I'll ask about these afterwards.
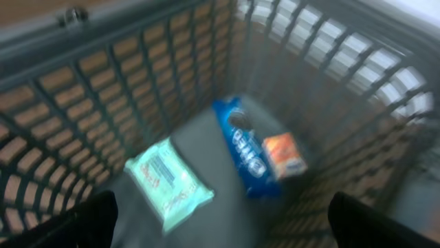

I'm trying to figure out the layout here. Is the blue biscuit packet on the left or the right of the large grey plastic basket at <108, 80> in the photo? right
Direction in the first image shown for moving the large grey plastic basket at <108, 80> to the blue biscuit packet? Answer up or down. down
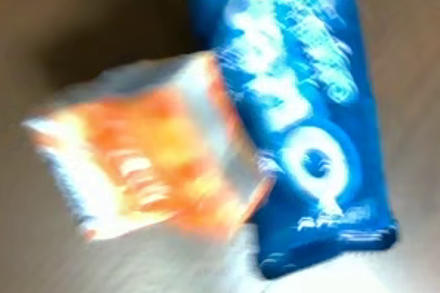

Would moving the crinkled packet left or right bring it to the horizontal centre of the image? right
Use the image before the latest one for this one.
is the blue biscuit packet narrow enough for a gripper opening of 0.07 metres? yes
